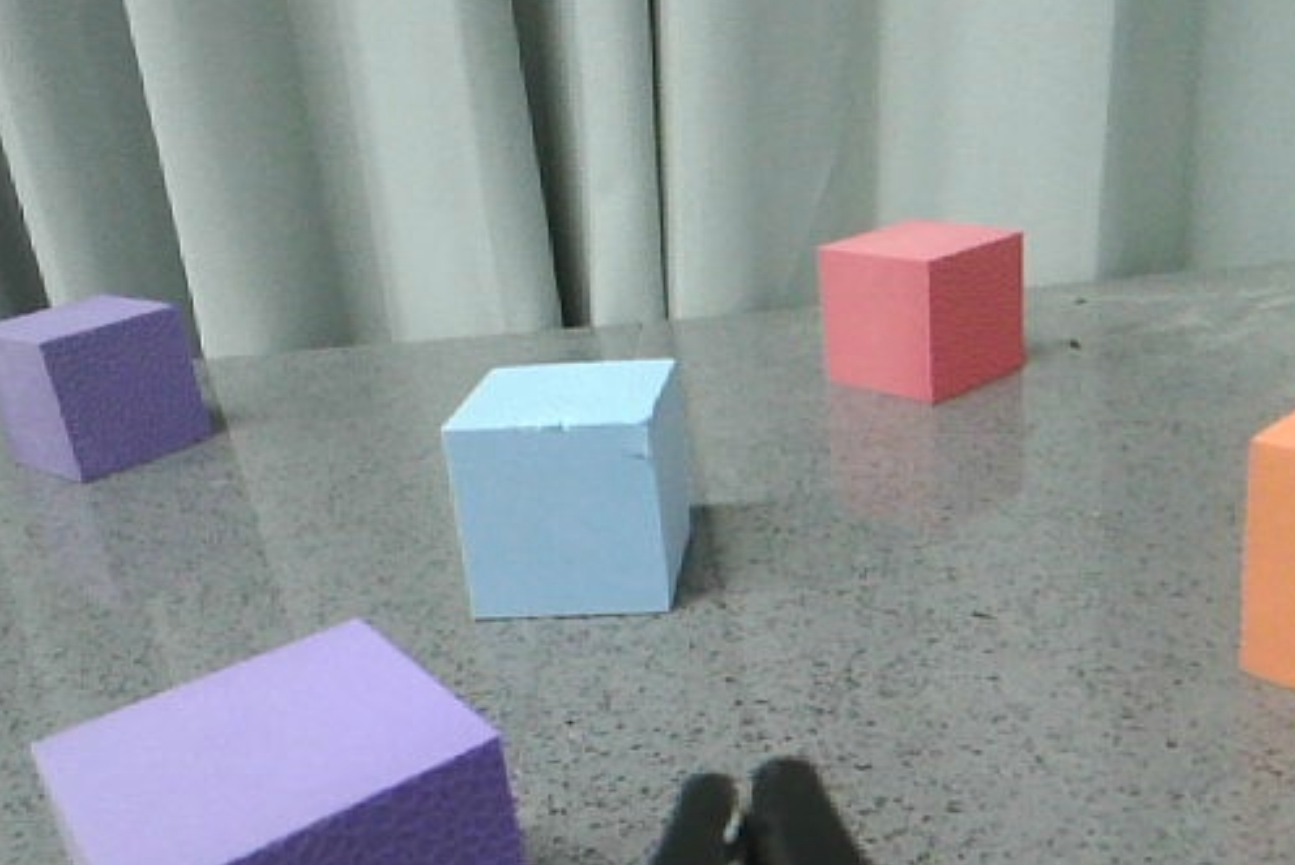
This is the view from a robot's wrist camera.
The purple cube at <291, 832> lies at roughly 19.5 centimetres from the camera.
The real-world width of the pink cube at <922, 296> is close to 8.4 centimetres.
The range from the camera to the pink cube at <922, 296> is 51.2 centimetres.
